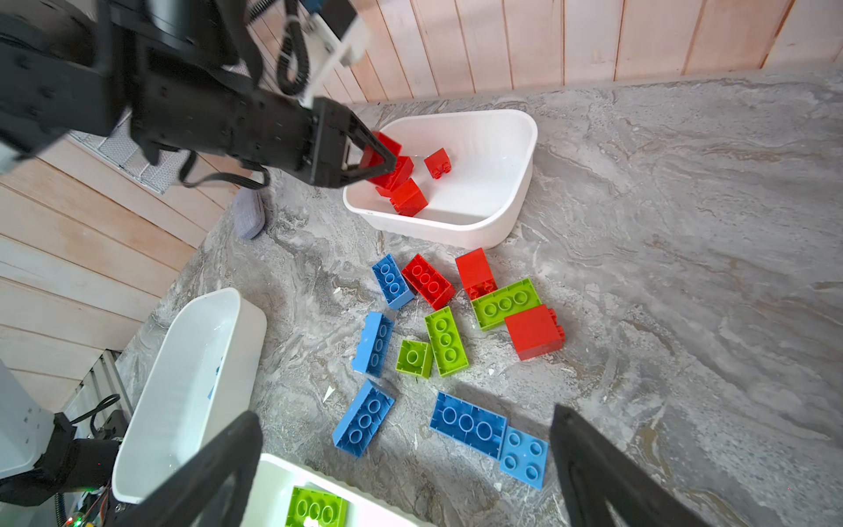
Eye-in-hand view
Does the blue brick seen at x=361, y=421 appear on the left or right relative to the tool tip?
Left
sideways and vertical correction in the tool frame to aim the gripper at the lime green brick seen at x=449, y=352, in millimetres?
53 millimetres right, then 134 millimetres down
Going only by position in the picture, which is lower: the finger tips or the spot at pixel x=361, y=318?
The finger tips
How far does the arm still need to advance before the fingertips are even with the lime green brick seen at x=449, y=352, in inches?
6.8 inches
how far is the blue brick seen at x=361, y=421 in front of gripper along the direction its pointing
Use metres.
0.139 metres
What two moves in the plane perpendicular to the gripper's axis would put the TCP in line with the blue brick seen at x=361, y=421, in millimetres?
39 millimetres left, then 190 millimetres down
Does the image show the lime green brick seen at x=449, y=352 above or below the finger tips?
Above
